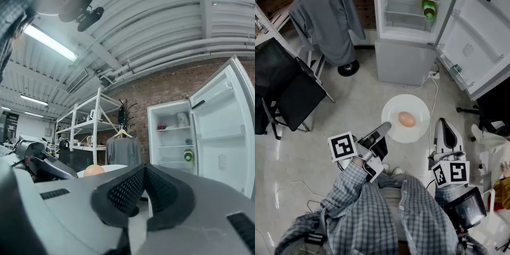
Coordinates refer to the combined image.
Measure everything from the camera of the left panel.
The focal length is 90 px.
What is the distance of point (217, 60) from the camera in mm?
781

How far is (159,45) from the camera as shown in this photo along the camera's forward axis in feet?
3.99

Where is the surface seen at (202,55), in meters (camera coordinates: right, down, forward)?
(1.241, -1.297, 0.853)

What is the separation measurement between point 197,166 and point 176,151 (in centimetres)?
55.3

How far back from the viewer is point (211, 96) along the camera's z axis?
35.9 cm

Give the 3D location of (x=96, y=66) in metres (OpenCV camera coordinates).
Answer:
(-0.853, -1.493, 1.919)

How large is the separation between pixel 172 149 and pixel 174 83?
1157 millimetres

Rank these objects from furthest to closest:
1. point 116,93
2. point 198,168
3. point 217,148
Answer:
1. point 116,93
2. point 198,168
3. point 217,148

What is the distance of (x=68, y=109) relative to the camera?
3770 mm

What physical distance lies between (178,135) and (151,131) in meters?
0.49

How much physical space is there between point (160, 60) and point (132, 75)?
0.65 meters

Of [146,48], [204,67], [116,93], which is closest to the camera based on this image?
[204,67]

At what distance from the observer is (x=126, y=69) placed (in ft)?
4.98

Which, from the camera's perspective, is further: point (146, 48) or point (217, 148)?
point (146, 48)

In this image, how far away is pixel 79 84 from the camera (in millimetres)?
2186

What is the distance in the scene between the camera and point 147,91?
63.02 inches

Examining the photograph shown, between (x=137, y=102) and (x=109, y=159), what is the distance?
46.63 inches

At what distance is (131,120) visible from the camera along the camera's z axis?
173.9cm

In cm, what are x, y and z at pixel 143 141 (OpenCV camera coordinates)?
(28.7, 24.5, 149.9)

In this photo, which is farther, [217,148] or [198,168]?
[198,168]

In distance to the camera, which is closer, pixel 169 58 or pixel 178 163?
pixel 178 163

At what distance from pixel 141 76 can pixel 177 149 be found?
1.68 m

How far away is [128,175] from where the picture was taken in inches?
3.18
